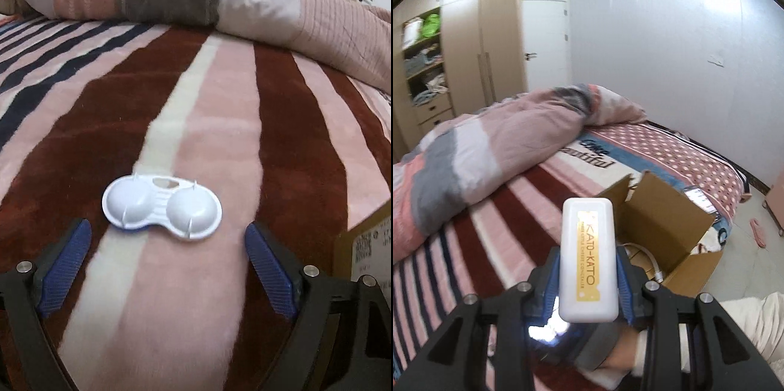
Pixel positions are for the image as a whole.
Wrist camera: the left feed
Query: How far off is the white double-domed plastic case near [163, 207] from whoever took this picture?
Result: 11.5 centimeters
